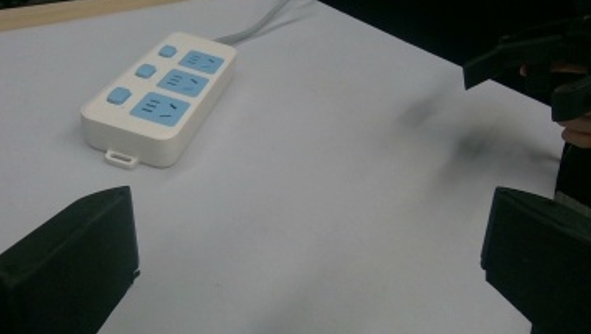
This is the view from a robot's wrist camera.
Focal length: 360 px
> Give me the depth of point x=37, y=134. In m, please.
The camera is 0.251 meters from point x=37, y=134.
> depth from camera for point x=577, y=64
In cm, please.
The camera is 31.8 centimeters from point x=577, y=64.
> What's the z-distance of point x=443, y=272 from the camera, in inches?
10.0 inches from the camera.
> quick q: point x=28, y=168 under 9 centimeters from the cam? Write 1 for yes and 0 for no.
0
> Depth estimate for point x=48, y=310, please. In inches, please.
2.2 inches or so.
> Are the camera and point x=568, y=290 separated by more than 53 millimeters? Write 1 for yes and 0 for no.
1
